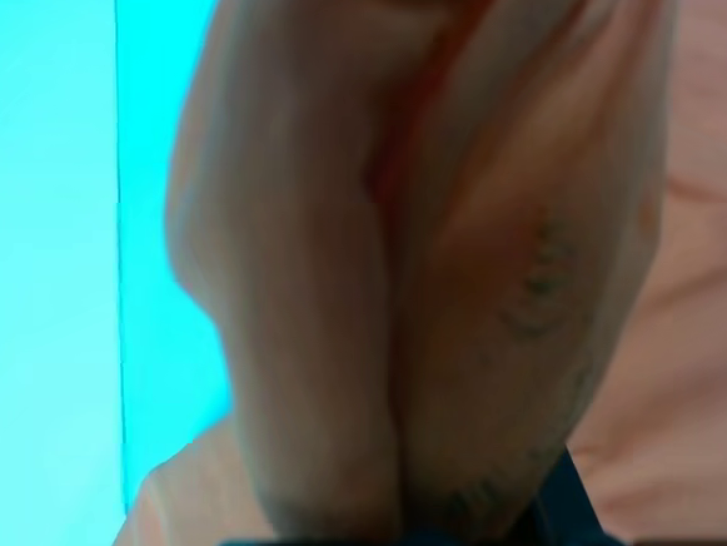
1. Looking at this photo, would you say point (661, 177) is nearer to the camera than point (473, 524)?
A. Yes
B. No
B
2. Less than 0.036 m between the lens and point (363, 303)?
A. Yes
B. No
B
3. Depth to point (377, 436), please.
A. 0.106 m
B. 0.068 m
B
